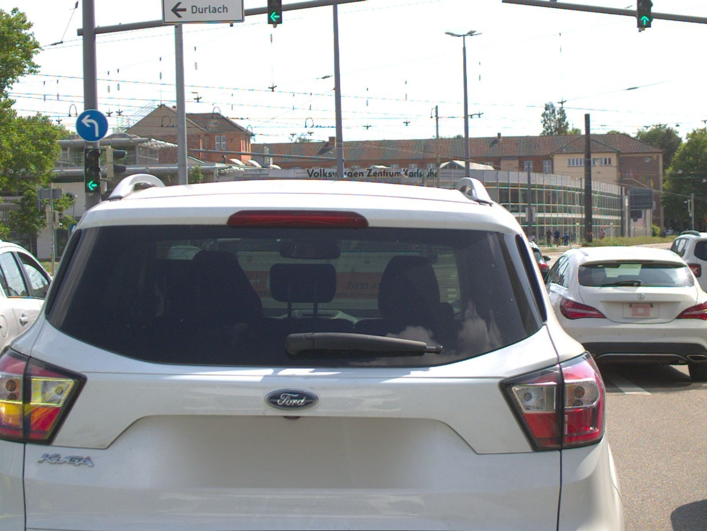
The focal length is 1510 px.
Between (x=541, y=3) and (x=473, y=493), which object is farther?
(x=541, y=3)

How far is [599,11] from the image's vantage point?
28.3 metres

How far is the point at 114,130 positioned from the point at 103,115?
33cm

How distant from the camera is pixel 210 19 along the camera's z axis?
27717 mm

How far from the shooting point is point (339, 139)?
72.4 metres

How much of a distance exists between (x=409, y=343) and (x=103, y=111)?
81.1ft

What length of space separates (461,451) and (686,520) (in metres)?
5.06

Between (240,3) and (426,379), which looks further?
(240,3)

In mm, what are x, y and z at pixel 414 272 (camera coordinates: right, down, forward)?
(149, 18, 3719)

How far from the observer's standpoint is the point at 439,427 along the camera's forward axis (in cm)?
361

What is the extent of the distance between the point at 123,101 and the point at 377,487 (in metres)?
24.7

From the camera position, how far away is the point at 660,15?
27982 mm

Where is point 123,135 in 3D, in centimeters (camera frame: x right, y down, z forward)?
(-420, -236, 2763)

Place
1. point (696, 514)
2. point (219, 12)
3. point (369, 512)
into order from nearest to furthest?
point (369, 512)
point (696, 514)
point (219, 12)

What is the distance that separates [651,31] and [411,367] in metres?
25.3

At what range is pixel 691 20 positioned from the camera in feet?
93.0

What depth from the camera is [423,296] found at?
12.0ft

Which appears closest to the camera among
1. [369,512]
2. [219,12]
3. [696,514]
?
[369,512]

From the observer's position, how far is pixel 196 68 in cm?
3505

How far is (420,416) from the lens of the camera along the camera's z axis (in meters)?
3.57

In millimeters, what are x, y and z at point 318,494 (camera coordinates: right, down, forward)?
(-83, 538, 3589)

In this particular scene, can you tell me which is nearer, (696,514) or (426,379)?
(426,379)

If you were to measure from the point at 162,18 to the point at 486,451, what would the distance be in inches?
974
